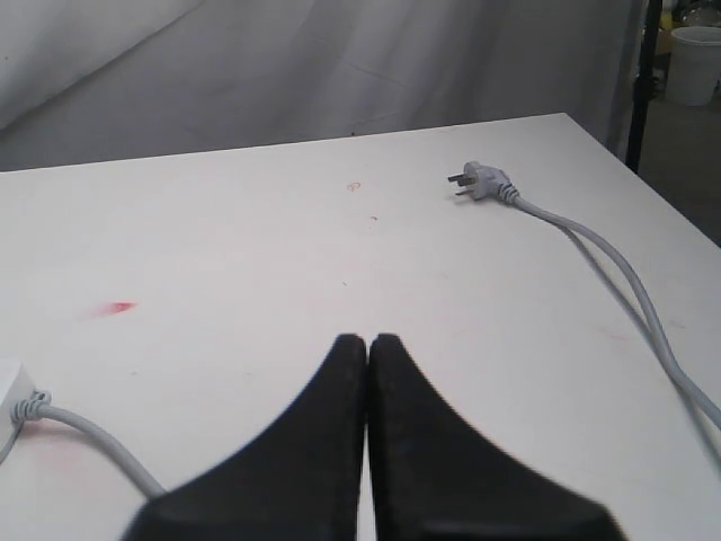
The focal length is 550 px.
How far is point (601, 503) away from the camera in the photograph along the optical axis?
27.7 cm

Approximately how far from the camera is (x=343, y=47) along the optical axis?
35.32 inches

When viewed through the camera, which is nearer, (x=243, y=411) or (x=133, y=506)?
(x=133, y=506)

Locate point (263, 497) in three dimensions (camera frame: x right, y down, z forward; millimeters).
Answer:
(-10, 26, 58)

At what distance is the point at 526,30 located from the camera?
2.964 feet

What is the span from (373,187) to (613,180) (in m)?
0.231

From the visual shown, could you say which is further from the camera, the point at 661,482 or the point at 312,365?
the point at 312,365

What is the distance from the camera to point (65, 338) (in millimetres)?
403

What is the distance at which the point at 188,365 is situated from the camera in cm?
37.0

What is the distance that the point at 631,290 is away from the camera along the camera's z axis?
40.5 cm

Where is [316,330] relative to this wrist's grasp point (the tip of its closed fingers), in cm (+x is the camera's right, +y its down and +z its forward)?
(-3.2, 2.5, 27.0)

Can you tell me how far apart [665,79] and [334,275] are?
2722mm

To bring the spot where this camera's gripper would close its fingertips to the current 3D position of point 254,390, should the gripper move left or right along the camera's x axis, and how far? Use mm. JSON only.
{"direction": "left", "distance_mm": 68}

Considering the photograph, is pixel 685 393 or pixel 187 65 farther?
pixel 187 65

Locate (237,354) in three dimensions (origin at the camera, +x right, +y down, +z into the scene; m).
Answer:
(-0.083, 0.072, 0.376)

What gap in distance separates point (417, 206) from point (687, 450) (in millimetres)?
294

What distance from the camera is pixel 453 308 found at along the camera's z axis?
401mm

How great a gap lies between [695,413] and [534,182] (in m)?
0.280

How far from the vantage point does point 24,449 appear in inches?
12.73

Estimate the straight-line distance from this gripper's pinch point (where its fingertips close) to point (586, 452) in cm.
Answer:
22.9

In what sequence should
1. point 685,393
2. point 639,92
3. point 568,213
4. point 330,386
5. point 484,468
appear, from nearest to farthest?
point 484,468
point 330,386
point 685,393
point 568,213
point 639,92

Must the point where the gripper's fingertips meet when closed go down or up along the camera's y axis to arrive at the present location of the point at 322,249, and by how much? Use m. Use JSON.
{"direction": "up", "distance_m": 0.032}

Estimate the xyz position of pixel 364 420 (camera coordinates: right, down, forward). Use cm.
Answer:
(0.1, 3.1, 10.1)

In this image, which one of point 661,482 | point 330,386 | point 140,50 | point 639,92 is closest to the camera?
point 330,386

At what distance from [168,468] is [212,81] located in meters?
0.715

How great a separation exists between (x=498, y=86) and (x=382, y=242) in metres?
0.587

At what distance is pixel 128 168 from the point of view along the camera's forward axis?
25.28 inches
